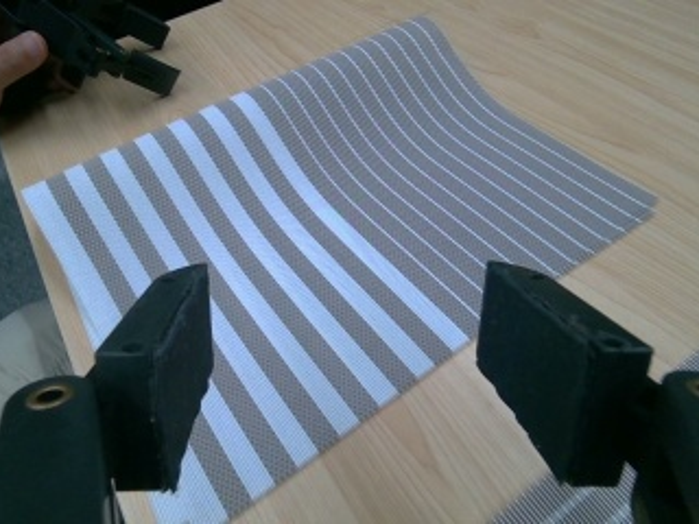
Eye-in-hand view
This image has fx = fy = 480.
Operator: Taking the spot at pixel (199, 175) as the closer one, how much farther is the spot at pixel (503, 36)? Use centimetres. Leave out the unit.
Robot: 12
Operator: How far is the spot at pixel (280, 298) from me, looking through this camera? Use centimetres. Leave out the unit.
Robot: 25
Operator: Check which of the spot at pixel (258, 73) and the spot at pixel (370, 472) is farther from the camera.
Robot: spot at pixel (258, 73)
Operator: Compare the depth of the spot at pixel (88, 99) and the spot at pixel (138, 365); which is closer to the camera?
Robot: spot at pixel (138, 365)
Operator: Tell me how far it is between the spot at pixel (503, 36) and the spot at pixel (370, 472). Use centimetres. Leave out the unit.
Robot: 36
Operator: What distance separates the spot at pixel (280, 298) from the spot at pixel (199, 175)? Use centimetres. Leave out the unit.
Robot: 10
